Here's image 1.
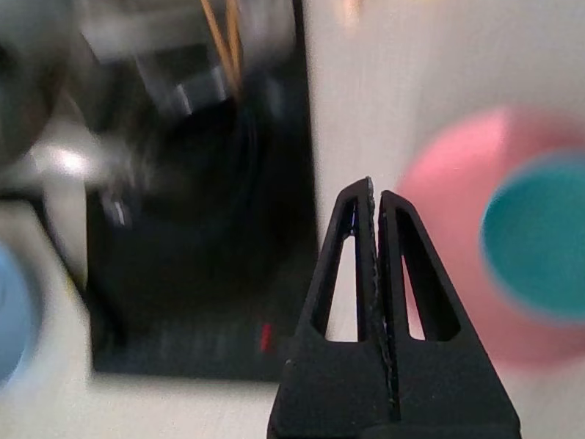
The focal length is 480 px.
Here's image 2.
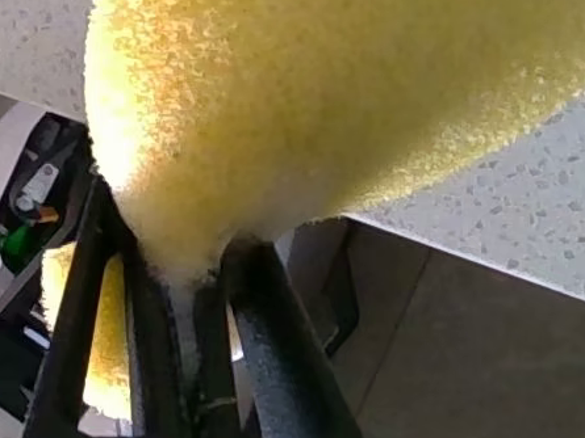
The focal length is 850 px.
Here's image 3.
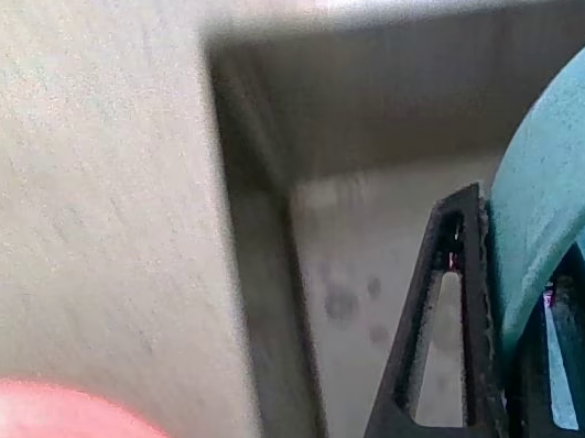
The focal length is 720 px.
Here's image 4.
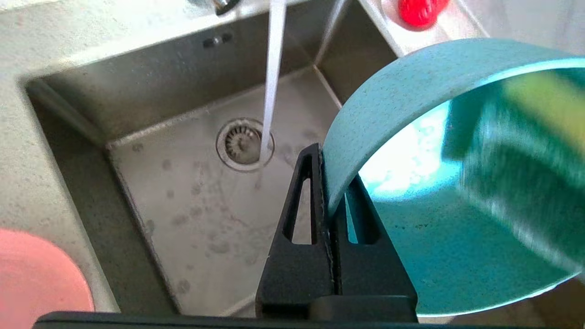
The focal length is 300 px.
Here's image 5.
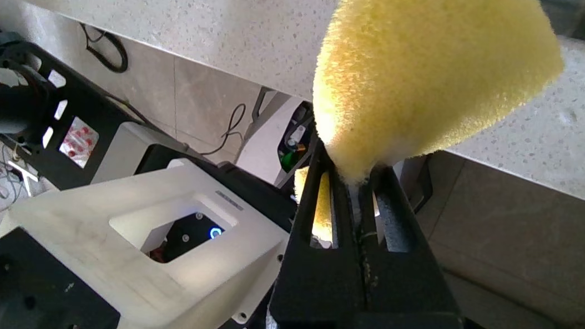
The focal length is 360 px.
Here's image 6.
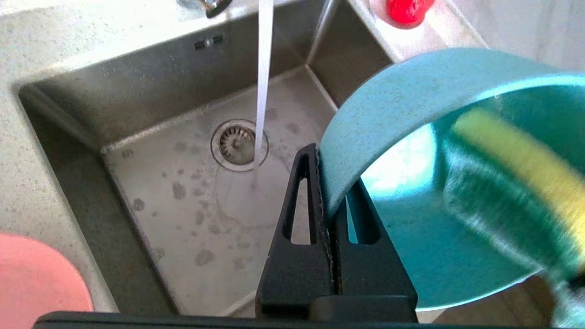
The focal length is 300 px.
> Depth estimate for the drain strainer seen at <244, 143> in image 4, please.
61.0 centimeters
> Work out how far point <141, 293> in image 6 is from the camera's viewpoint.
39.4 centimeters
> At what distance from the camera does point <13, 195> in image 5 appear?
254.1 centimeters
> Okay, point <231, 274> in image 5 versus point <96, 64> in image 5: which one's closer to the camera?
point <231, 274> in image 5
